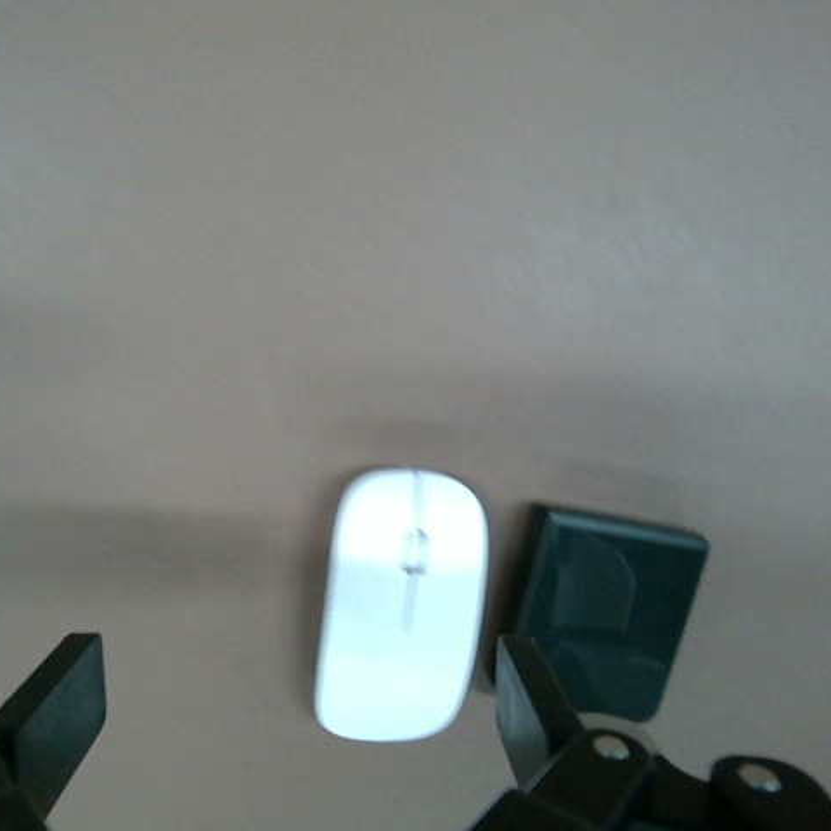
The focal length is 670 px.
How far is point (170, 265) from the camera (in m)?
0.231
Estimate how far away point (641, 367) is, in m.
0.260
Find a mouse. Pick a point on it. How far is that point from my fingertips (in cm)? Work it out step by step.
Where the fingertips would meet: pixel (300, 676), depth: about 16.4 cm
Mouse: pixel (409, 546), depth: about 23.4 cm
Forward = object depth - fingertip depth = 23.4 - 16.4 = 7.0 cm
Right of the fingertips: about 3.3 cm
Down from the fingertips: about -1.9 cm
Total distance = sqrt(forward^2 + right^2 + down^2) = sqrt(7.0^2 + 3.3^2 + (-1.9)^2) = 8.0 cm
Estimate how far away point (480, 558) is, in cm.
23.8
